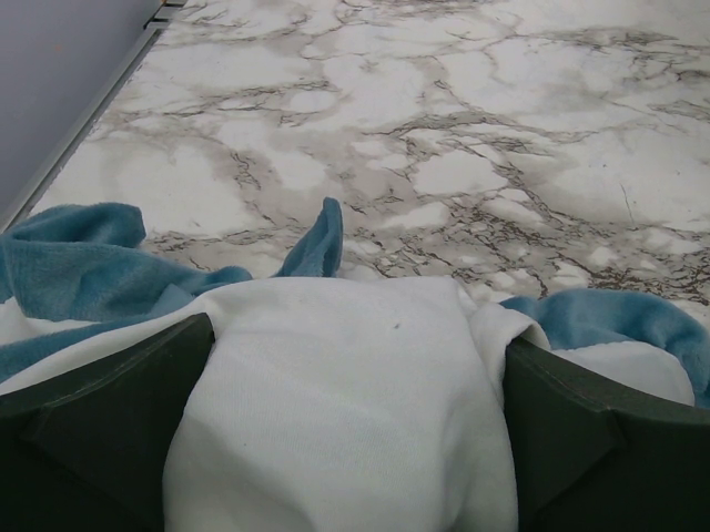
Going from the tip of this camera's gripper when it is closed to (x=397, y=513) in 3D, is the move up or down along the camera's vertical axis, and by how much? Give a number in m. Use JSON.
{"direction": "down", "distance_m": 0.028}

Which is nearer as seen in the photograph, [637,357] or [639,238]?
[637,357]

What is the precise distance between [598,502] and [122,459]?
0.09 meters

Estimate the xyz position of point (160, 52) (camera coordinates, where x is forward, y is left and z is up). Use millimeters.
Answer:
(368, 170, 187)

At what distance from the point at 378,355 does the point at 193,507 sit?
5.4 centimetres

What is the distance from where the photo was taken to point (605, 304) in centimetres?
21.0

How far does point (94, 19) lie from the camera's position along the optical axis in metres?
0.38

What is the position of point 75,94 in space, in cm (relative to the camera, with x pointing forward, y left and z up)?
(36.6, 24.1, 15.1)

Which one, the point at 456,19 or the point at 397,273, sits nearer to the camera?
the point at 397,273

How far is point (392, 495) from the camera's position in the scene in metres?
0.08

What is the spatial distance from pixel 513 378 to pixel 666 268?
0.18 m

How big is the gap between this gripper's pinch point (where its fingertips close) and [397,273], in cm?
9.5

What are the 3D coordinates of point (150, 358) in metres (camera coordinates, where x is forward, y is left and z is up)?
(0.105, 0.051, -0.021)

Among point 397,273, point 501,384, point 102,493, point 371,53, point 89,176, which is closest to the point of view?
point 102,493

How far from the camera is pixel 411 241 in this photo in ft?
0.82

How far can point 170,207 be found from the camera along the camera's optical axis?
0.27 m

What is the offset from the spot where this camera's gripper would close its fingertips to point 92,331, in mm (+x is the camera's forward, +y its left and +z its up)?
(16, 95, -4)

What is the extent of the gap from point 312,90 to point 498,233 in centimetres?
18.3

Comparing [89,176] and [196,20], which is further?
[196,20]

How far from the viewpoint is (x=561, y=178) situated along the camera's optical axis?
0.27m

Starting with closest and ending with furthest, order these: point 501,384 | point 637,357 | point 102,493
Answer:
point 102,493 → point 501,384 → point 637,357

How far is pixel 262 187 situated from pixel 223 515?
0.21 metres

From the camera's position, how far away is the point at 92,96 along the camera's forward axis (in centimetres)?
38.2

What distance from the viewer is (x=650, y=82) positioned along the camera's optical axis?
0.32 meters

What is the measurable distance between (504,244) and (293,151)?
0.15 metres

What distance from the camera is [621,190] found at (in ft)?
0.87

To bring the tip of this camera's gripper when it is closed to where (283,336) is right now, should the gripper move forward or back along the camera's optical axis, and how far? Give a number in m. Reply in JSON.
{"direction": "back", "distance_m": 0.040}
